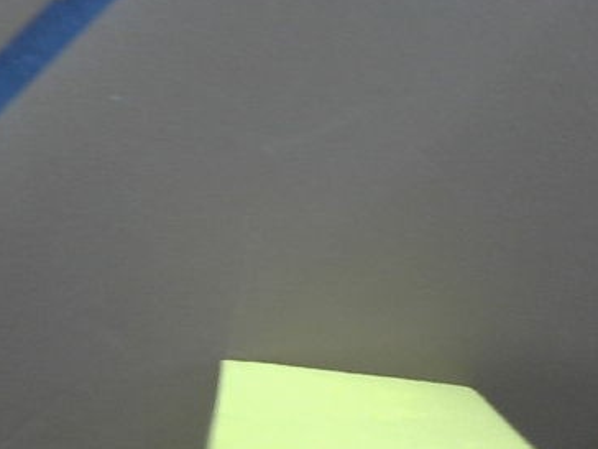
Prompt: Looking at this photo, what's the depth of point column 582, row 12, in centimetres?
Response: 18.2

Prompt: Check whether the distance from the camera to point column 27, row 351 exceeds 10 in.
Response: No.

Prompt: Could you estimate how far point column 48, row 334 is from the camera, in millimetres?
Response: 179

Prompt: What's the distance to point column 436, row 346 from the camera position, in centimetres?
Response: 18.5

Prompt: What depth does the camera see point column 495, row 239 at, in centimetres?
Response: 18.4

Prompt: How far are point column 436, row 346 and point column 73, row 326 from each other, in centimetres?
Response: 8.6

